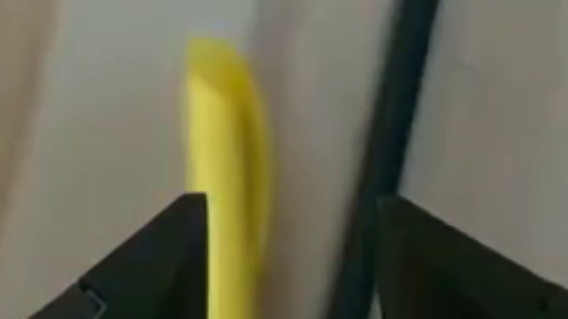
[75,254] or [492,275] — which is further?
[75,254]

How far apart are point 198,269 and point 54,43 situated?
0.333 feet

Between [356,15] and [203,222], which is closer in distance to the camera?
[203,222]

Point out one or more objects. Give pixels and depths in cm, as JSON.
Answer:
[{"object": "dark pen", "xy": [394, 120], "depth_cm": 18.6}, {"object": "yellow pencil", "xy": [228, 205], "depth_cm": 16.3}]

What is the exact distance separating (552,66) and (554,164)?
29 mm

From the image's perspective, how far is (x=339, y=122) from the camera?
7.29 inches

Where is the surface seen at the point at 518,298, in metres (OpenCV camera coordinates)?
(0.024, 0.014, 0.074)

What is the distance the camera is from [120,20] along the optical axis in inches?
6.77

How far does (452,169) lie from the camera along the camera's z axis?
0.197m

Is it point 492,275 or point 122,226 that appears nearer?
point 492,275

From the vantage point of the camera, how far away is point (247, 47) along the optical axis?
0.178 m

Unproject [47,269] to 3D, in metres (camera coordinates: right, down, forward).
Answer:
(-0.058, 0.027, 0.166)

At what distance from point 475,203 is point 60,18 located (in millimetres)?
123

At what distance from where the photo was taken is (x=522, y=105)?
0.205 meters

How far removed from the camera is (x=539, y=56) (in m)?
0.207

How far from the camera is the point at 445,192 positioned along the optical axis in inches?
7.70

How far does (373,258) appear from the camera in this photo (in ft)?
0.598

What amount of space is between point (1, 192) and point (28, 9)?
0.151 feet
